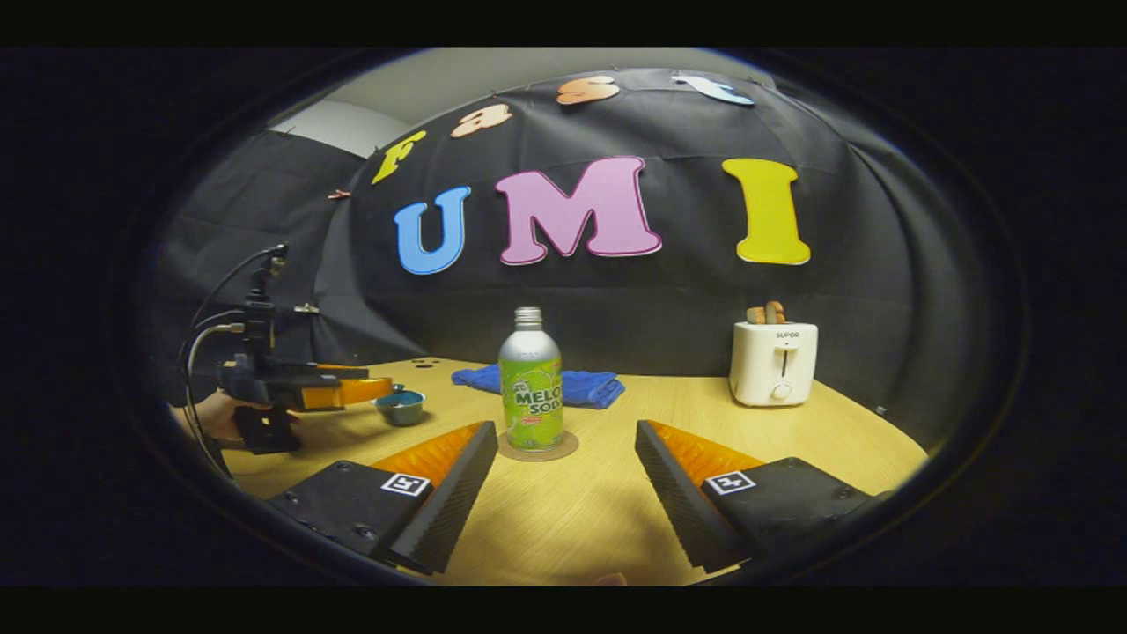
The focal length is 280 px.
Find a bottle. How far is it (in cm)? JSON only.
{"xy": [530, 350], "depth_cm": 26.4}
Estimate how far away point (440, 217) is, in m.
0.685
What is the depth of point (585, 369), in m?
0.638
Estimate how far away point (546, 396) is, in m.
0.270
